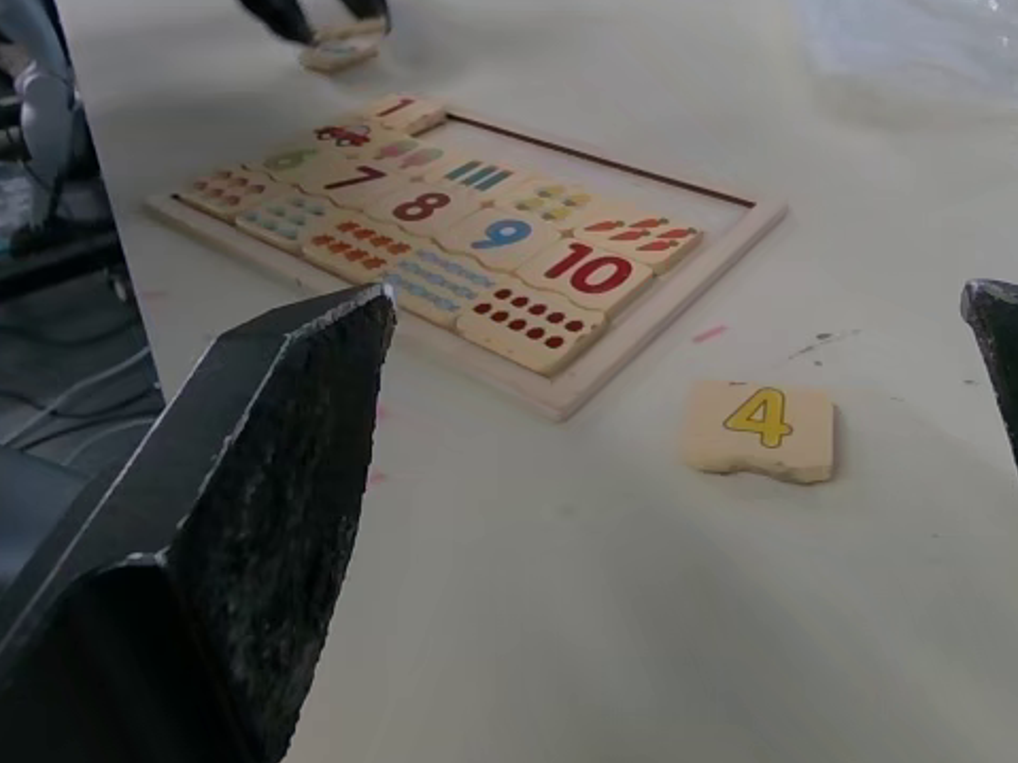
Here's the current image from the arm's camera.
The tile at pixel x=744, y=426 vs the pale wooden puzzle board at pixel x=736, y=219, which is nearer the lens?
The tile.
